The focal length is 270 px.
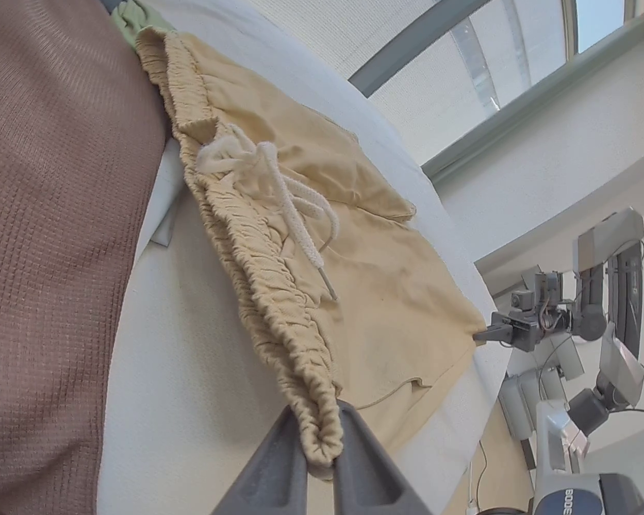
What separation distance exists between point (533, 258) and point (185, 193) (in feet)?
8.821

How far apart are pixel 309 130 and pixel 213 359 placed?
24.4cm

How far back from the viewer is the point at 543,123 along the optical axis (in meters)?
1.528

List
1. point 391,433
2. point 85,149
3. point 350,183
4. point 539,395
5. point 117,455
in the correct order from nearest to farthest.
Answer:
point 117,455 → point 85,149 → point 391,433 → point 350,183 → point 539,395

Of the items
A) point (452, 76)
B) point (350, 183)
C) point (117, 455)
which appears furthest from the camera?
point (452, 76)

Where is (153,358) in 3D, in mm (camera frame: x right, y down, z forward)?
(-79, 47, 106)

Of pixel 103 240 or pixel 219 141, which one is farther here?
pixel 219 141

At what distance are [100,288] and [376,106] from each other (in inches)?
68.30

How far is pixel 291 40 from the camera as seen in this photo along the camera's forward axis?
80.1 cm

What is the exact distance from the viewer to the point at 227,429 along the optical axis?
113 mm

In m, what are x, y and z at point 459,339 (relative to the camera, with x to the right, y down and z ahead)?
(0.207, 0.122, 0.364)

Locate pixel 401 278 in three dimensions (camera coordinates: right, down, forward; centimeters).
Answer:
(9.7, 2.6, 31.9)

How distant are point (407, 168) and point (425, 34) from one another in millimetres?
859

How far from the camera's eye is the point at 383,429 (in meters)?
0.181

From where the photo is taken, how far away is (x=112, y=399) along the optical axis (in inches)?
3.30

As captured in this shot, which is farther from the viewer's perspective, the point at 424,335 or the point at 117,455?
the point at 424,335

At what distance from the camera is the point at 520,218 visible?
5.531ft

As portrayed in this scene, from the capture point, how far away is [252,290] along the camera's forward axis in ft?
0.305

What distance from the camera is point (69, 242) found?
0.080 metres

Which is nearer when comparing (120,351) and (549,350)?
(120,351)

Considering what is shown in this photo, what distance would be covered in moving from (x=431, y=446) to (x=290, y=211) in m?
0.270

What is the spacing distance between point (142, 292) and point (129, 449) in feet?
0.243

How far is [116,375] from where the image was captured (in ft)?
0.296
